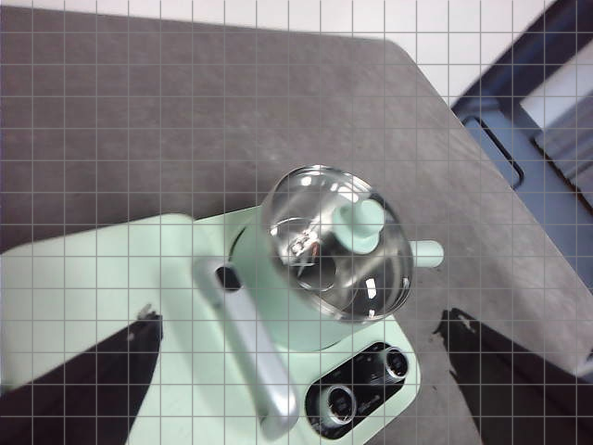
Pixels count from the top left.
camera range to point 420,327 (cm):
57.5
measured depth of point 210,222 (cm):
43.2
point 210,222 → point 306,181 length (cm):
10.8
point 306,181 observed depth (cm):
41.2
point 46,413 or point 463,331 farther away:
point 463,331
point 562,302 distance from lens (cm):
77.7
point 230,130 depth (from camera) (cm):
59.6
